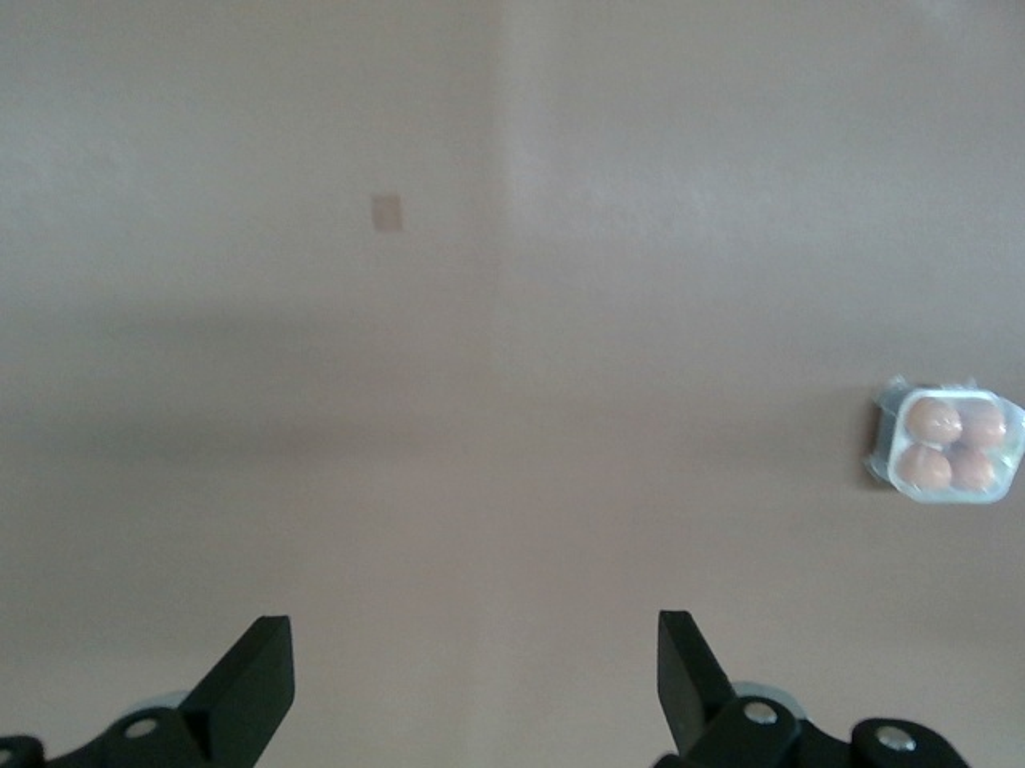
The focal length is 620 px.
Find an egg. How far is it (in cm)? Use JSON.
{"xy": [934, 423], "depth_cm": 55.6}
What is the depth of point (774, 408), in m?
0.59
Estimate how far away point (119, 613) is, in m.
0.57
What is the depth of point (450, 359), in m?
0.55
